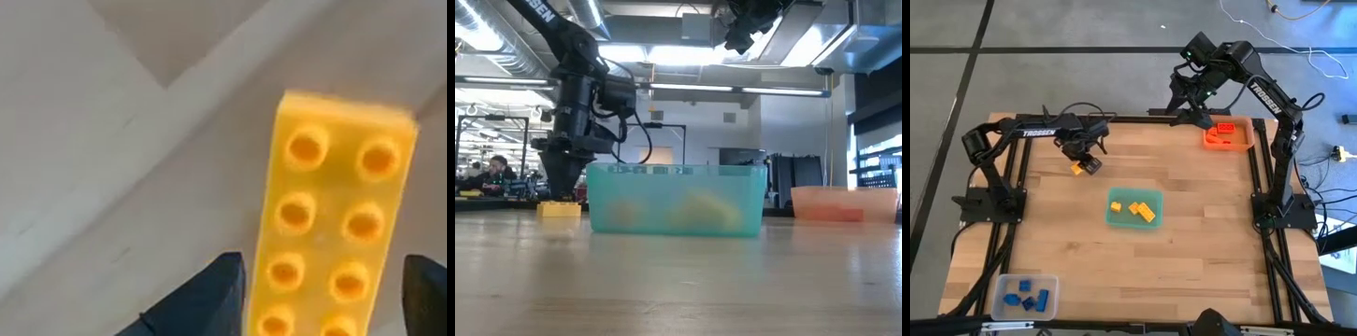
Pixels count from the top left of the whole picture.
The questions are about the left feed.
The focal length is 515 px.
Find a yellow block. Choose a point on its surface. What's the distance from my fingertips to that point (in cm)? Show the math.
Where the fingertips would meet: pixel (321, 285), depth ≈ 11.0 cm
Yellow block: pixel (335, 227), depth ≈ 11.9 cm
Ahead = object depth − fingertip depth = 11.9 − 11.0 = 0.9 cm
Right of the fingertips ≈ 0.4 cm
Down from the fingertips ≈ -1.2 cm
Straight-line distance = √(ahead² + right² + down²) = √(0.9² + 0.4² + (-1.2)²) = 1.6 cm
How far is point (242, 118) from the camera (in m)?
0.134
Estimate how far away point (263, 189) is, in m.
0.140
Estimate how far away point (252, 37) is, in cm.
12.6
